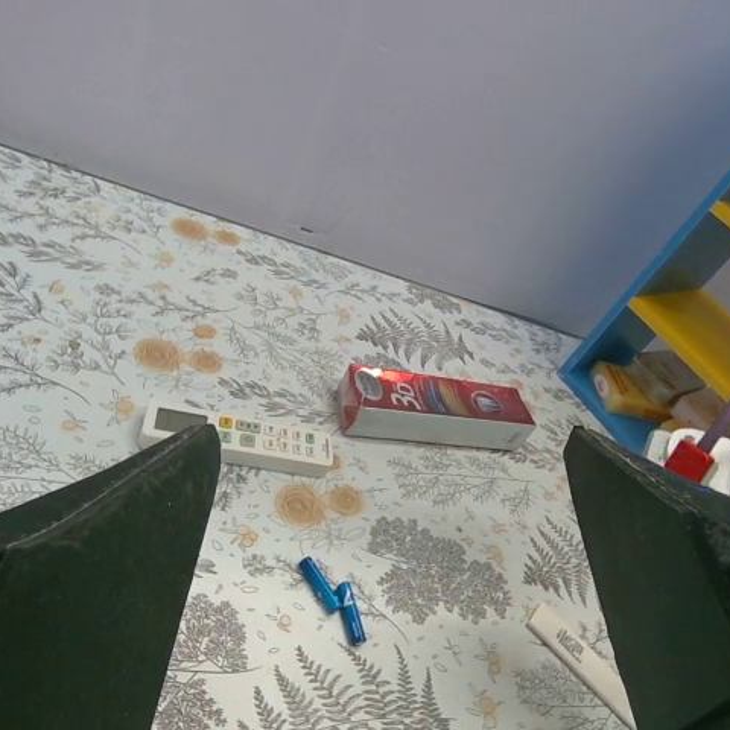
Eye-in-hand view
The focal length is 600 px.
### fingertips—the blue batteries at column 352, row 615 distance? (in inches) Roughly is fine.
12

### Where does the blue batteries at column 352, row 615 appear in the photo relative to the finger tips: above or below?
below

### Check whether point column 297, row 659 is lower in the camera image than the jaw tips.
yes

